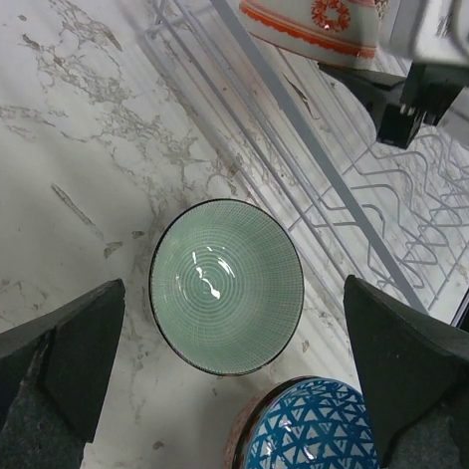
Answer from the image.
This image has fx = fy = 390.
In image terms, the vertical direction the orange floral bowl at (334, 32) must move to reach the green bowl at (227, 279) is down.
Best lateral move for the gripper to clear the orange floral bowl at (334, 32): left.
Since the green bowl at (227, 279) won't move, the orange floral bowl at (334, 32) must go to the left in the image to meet it.
